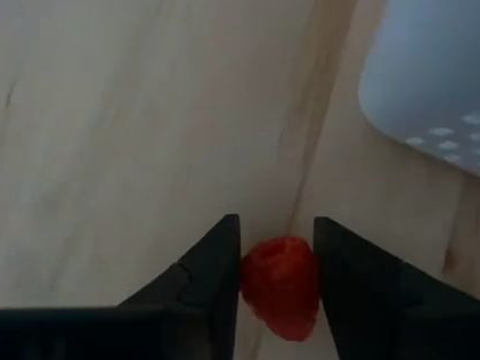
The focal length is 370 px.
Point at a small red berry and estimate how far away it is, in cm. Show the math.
Pixel: (277, 288)
Edges: (281, 237), (281, 337)
Apparent size = 337 − 237 = 100 px
Real size ≈ 2.8 cm
Depth = focal length × real size ÷ apparent size = 370 × 2.8 ÷ 100 = 10.4 cm
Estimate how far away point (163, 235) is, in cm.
12.1
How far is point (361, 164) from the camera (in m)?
0.119
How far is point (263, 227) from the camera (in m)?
0.119
